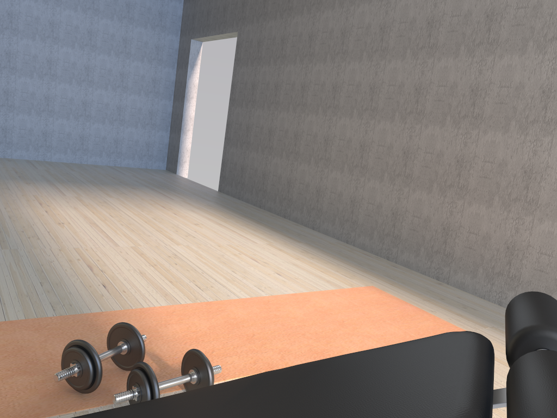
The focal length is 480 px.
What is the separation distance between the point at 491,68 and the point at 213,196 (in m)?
3.57

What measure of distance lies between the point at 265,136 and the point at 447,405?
5.15 m

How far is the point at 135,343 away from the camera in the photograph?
5.55ft

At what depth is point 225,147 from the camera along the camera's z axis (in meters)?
6.30

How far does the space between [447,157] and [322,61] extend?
1.79m

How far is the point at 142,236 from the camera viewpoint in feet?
11.8

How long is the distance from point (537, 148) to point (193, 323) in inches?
91.7

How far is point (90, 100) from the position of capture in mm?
7078

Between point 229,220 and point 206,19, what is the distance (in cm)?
361

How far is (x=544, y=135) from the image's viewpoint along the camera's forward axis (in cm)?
297

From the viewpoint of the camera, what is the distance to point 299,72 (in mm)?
5022

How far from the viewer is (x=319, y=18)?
4782 millimetres

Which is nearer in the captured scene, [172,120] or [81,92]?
[81,92]

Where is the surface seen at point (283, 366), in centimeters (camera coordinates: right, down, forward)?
(2, 63, 194)

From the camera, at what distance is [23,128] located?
667 centimetres

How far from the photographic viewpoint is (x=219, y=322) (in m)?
2.27

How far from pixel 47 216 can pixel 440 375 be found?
379cm

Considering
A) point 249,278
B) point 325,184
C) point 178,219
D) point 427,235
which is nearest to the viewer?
point 249,278

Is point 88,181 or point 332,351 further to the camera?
point 88,181

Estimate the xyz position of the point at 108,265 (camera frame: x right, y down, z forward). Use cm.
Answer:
(-100, 33, 284)

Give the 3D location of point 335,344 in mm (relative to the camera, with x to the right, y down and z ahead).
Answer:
(260, 622, 2210)

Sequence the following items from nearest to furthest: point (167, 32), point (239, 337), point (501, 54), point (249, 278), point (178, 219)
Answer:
1. point (239, 337)
2. point (249, 278)
3. point (501, 54)
4. point (178, 219)
5. point (167, 32)

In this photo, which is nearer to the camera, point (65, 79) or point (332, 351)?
point (332, 351)
